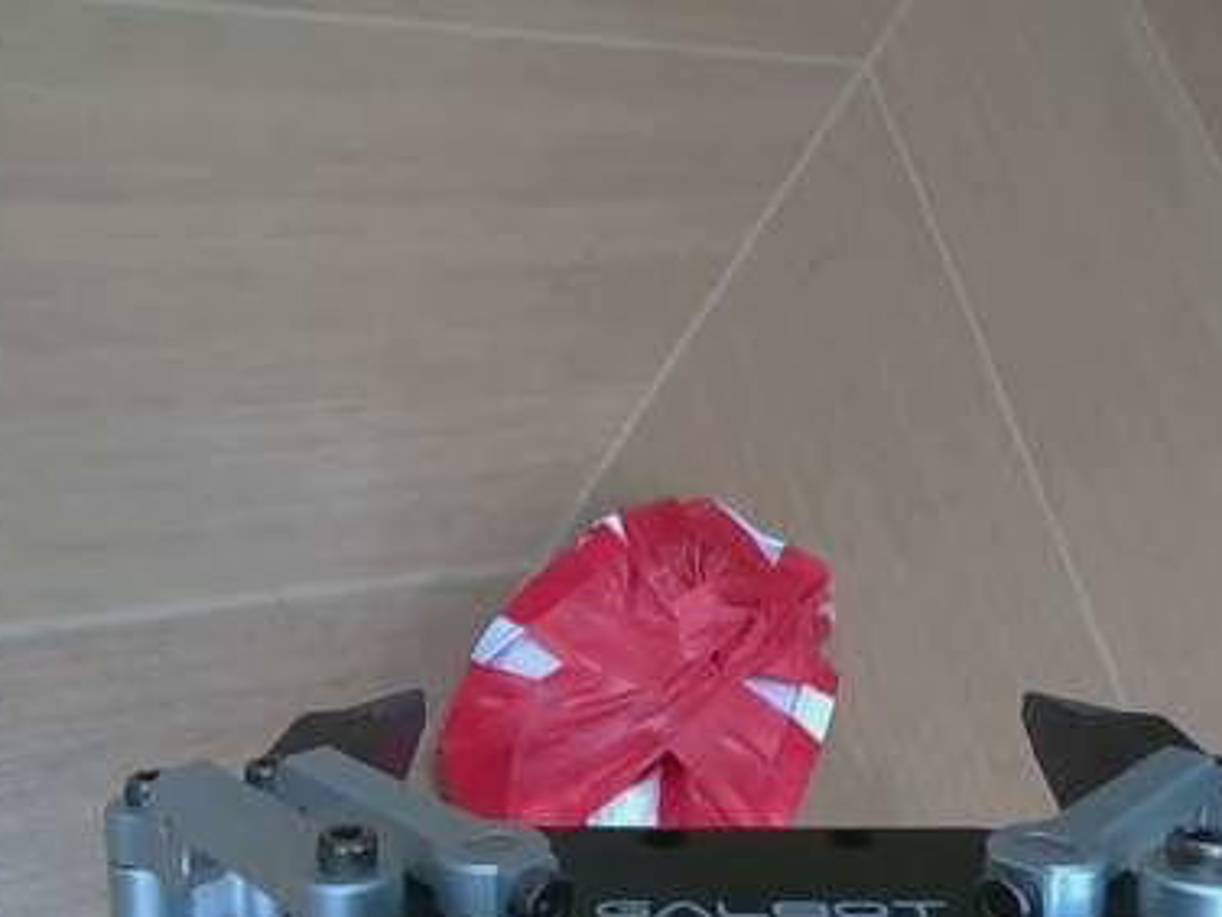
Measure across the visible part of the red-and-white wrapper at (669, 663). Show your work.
Actual span ≈ 6.7 cm
Edges: (466, 663), (833, 663)
Span in the image = 833 - 466 = 367 px
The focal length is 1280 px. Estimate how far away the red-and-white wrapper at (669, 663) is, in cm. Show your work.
Depth = focal length × actual span / span in the image = 1280 × 6.7 / 367 = 23.4 cm
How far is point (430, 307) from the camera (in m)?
0.28
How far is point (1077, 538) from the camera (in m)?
0.34
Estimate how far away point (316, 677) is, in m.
0.24
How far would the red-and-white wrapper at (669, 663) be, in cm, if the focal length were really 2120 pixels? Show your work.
Depth = focal length × actual span / span in the image = 2120 × 6.7 / 367 = 38.7 cm
